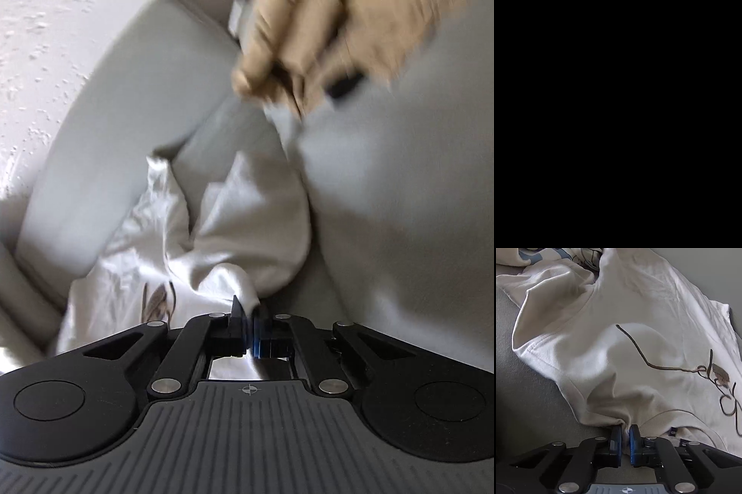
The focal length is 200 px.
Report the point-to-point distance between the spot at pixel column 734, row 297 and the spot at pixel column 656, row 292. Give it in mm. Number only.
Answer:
345
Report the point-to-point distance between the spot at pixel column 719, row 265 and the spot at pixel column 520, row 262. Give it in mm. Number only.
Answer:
591
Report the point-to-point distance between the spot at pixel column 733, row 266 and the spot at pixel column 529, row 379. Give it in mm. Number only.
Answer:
671
